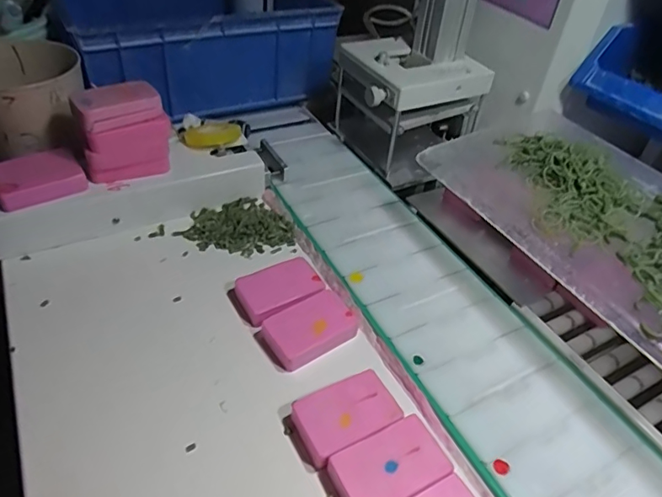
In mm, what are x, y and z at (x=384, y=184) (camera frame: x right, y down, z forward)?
(61, -73, 578)

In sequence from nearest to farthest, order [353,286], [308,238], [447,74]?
[353,286] → [308,238] → [447,74]

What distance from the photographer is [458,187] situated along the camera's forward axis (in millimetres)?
431

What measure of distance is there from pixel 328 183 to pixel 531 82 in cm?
25.2

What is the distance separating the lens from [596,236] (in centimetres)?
37.2

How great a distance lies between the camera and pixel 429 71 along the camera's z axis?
55.5 centimetres

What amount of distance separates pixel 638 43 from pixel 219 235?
0.481 m

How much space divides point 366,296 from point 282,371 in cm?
10.3

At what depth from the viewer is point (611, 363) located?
420mm

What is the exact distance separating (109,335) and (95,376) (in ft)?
0.124

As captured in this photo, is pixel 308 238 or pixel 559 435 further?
pixel 308 238

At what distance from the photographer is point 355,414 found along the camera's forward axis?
1.129 ft

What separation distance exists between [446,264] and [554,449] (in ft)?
0.616

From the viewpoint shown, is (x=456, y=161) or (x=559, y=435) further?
(x=456, y=161)

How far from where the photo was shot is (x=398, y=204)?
1.816 ft

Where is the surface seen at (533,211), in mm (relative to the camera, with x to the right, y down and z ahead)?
(158, -29, 393)

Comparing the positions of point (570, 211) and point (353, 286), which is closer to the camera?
point (570, 211)

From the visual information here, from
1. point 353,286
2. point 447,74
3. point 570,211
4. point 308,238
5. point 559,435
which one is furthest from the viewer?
point 447,74

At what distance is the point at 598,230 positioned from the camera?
37.4cm

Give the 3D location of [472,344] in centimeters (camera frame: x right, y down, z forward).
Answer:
(11.4, 7.8, 40.9)

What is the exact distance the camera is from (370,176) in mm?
585

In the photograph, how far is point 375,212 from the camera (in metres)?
0.535

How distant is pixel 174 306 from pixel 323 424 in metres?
0.171
